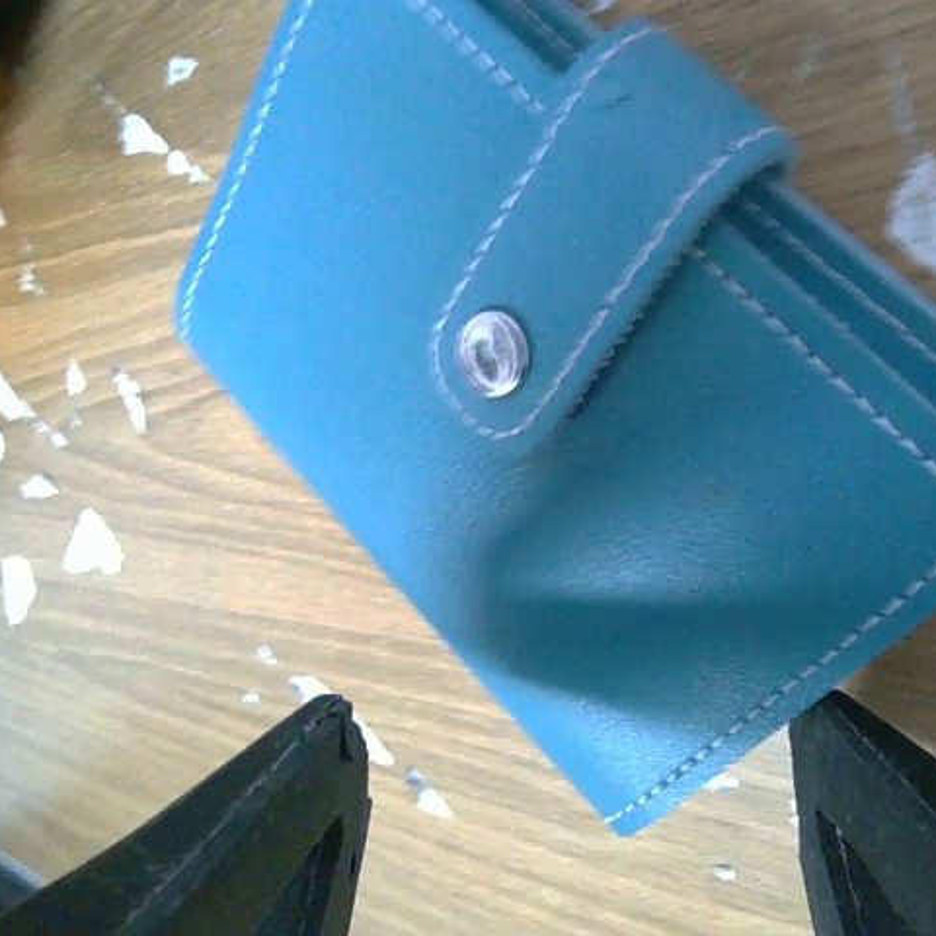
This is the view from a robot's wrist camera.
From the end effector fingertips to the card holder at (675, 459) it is 0.04 metres.
